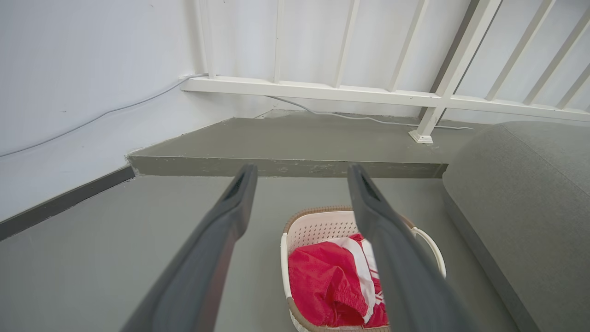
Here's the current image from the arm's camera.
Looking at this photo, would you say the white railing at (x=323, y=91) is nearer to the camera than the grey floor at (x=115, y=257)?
no
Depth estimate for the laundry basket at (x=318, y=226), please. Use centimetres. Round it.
51cm
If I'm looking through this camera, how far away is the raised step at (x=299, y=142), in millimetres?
788mm
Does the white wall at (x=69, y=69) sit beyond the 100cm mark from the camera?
no
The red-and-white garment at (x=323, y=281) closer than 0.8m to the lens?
yes
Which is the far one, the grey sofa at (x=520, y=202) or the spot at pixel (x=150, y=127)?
the spot at pixel (x=150, y=127)
